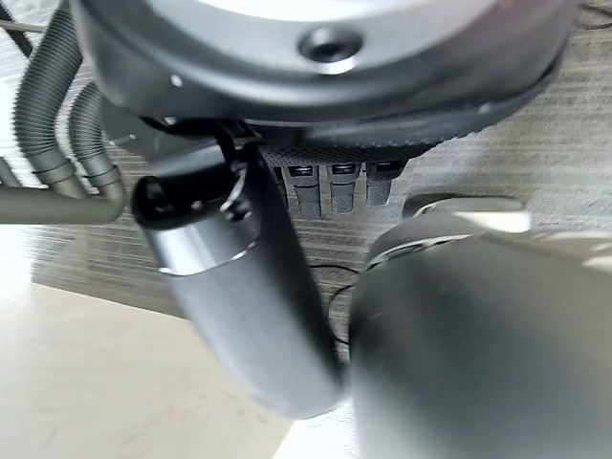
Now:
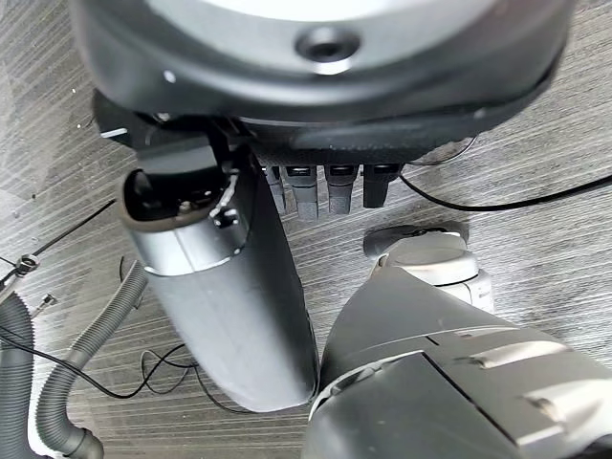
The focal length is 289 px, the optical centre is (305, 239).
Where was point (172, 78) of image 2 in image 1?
on the gripper
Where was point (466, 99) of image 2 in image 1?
on the gripper
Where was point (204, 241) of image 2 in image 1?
moved
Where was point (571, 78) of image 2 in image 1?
out of view
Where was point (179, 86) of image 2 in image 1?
on the gripper
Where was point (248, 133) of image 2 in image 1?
on the gripper
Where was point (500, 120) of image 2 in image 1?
on the gripper
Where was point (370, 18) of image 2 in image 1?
on the gripper
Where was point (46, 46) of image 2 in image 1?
out of view
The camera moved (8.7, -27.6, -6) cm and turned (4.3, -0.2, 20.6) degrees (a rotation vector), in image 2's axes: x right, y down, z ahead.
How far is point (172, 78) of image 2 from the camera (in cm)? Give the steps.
Same point in image 1: it moves with the camera, so can't triangulate
Depth ≈ 4.8 cm
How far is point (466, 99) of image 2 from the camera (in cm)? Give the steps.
Same point in image 1: it moves with the camera, so can't triangulate
Depth ≈ 5.4 cm
